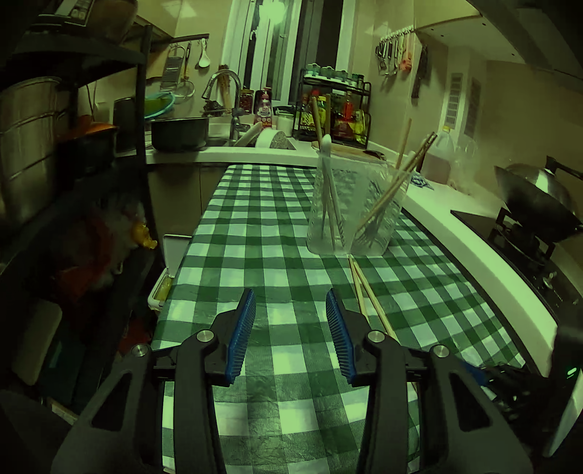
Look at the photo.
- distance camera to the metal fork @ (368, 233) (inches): 13.6
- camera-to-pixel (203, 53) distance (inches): 34.2
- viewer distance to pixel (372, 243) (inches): 13.9
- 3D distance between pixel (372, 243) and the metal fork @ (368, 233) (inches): 0.8
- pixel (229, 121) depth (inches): 43.3
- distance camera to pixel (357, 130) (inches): 43.3
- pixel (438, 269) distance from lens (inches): 13.5
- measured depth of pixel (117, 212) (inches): 25.8
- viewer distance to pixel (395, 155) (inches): 34.9
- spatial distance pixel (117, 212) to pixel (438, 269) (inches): 38.9
